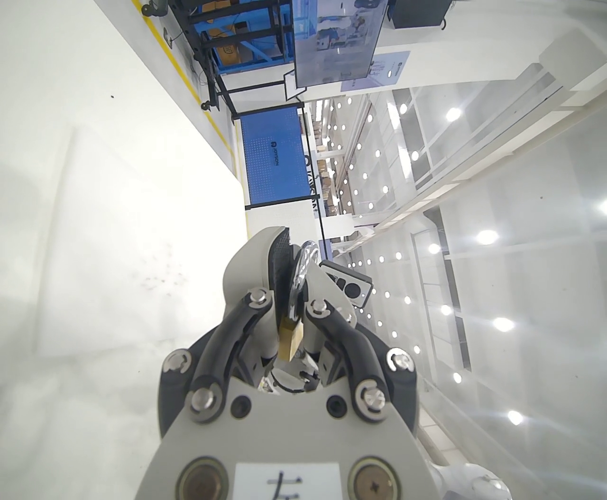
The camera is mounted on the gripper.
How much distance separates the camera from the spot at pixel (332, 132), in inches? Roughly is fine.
The spot at pixel (332, 132) appears at a camera distance of 283 in.
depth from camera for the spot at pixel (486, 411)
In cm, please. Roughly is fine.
From where the picture was taken, the spot at pixel (486, 411) is about 499 cm away.
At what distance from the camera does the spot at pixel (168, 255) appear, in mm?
The spot at pixel (168, 255) appears at a camera distance of 320 mm.
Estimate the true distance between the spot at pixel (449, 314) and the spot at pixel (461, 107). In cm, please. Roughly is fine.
The Euclidean distance from the spot at pixel (449, 314) to the spot at pixel (461, 107) measures 480 cm.
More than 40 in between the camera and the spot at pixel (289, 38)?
yes
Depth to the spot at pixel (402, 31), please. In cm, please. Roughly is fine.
The camera is separated from the spot at pixel (402, 31) by 263 cm.
